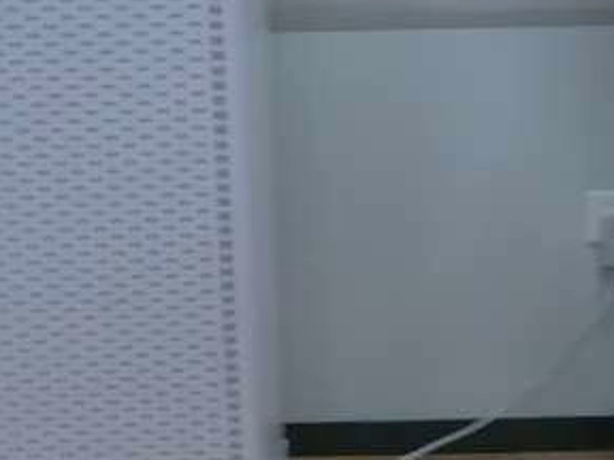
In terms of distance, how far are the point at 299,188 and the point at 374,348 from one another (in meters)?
0.287

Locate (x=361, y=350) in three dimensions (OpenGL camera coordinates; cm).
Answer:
(9.0, -19.9, -137.0)

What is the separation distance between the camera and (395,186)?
53.00 inches

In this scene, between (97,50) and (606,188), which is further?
(606,188)

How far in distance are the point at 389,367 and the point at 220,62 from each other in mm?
697

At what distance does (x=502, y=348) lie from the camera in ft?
4.443

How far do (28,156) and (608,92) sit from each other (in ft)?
2.918

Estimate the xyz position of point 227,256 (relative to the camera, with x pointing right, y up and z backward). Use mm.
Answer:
(-78, -28, -842)

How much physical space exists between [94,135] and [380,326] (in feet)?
2.185

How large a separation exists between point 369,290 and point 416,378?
16.6 cm

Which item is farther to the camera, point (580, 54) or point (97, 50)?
point (580, 54)

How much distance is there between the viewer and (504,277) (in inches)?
52.95

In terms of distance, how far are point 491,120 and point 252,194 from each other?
23.86 inches

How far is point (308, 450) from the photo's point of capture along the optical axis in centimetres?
137.8

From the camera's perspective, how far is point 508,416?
136.1 cm

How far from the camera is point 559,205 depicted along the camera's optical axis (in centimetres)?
133.1

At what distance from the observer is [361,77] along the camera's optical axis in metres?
1.337

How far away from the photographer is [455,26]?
132.1 cm

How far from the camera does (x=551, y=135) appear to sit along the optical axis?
4.342ft

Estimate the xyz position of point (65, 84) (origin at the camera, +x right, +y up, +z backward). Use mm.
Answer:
(-229, 137, -838)

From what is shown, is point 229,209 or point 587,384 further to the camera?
point 587,384
